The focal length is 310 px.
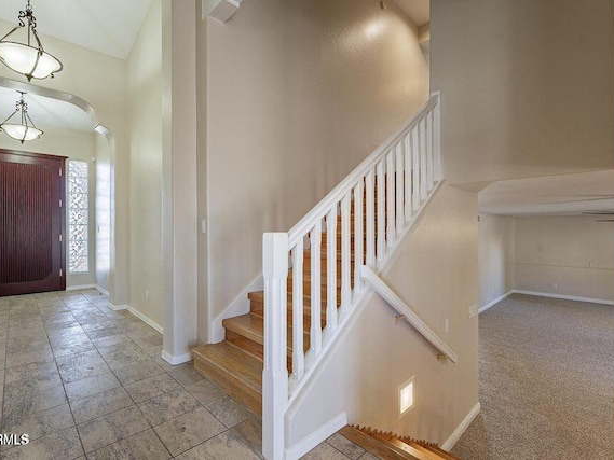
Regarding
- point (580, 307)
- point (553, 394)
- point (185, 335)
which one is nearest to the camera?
point (185, 335)

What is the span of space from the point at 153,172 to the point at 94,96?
60.5 inches

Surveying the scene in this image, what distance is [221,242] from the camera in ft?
8.88

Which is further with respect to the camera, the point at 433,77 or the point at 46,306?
the point at 46,306

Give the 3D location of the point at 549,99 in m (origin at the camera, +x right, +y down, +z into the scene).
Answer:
(1.87, -1.01, 2.44)

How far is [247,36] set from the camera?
9.44ft

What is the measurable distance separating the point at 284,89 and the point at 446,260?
7.79 ft

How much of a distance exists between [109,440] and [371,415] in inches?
65.5

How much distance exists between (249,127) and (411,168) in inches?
60.7

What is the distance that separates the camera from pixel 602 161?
2.26 m

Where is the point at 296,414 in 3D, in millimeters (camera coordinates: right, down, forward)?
(-59, 984, 1641)

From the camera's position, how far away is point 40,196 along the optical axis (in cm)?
550

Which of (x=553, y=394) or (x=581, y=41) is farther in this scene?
(x=553, y=394)

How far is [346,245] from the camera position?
204 centimetres

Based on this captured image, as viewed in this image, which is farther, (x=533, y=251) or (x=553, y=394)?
(x=533, y=251)

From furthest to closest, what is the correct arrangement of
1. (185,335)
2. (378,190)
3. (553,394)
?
(553,394) > (185,335) > (378,190)

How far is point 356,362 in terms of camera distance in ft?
6.83

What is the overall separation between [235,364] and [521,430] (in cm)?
321

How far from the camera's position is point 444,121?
2.95m

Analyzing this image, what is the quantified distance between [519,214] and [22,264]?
35.6ft

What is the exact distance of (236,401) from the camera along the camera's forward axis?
2092 mm

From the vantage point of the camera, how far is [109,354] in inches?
109

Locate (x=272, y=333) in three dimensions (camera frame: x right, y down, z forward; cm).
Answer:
(-18, 53, 158)
